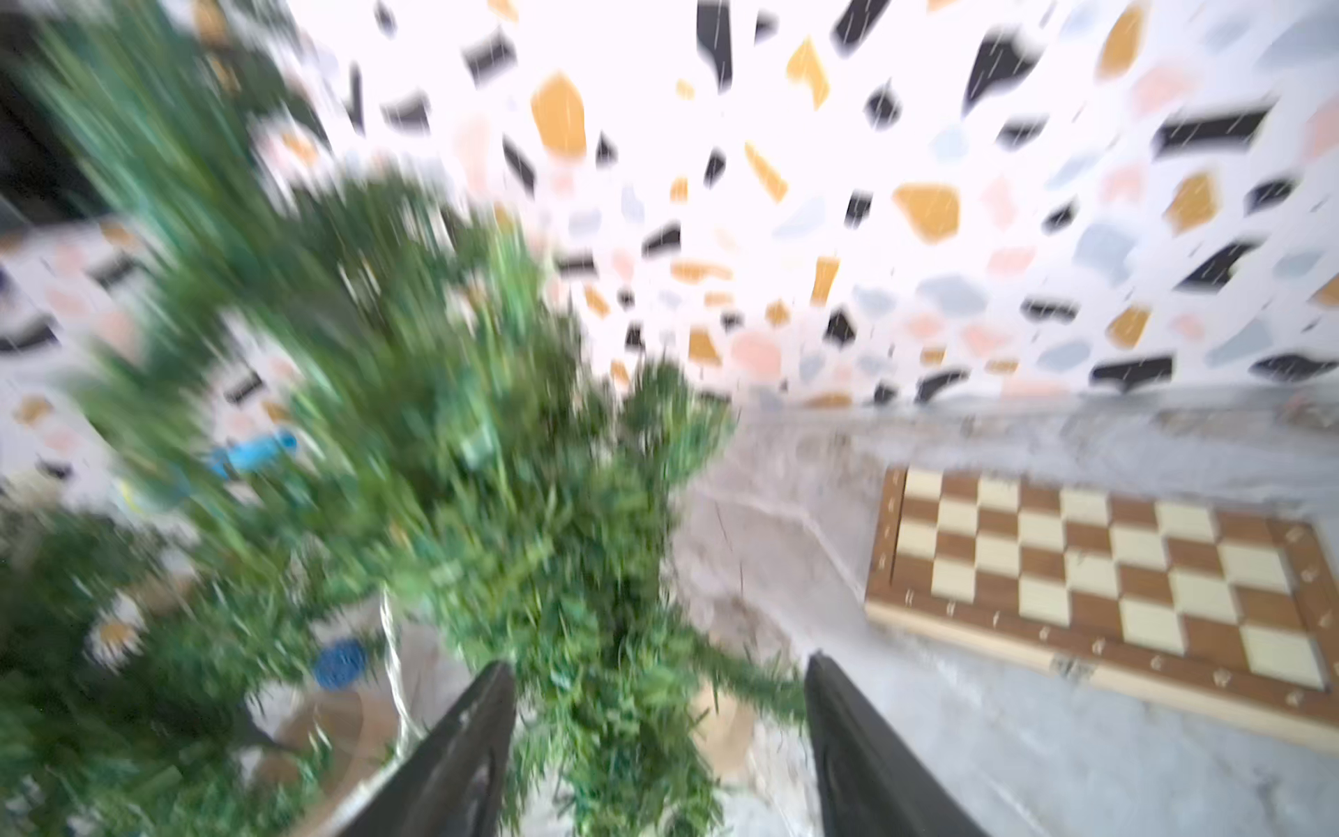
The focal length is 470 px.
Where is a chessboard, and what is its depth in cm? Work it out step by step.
Pixel: (1174, 602)
Edges: (1093, 684), (1143, 499)
Size in pixels = sqrt((1143 - 1093)**2 + (684 - 499)**2) = 192 px
Actual size ~ 12.9 cm
Distance from the camera = focal length * actual size / size in pixels = 470 * 12.9 / 192 = 31.6 cm
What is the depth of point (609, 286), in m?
0.529
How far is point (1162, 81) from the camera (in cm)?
29.4
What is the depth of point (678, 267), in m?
0.488
